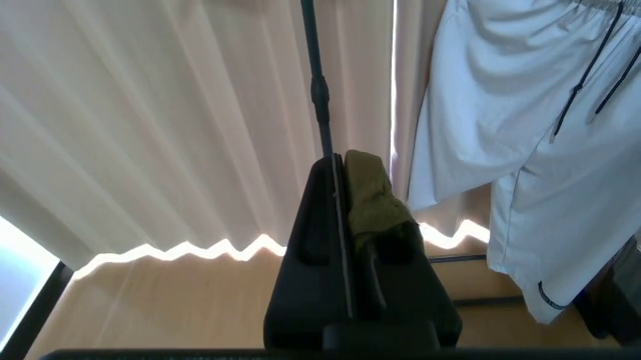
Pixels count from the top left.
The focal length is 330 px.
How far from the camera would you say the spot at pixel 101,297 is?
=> 1303 millimeters.
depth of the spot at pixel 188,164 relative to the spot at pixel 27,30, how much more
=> 292 millimeters.
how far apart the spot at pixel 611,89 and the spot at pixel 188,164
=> 967 millimeters.
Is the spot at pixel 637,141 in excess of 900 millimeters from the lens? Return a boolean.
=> False
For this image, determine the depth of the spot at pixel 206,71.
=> 767 millimeters.
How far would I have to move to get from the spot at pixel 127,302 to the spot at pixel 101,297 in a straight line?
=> 125 millimeters.
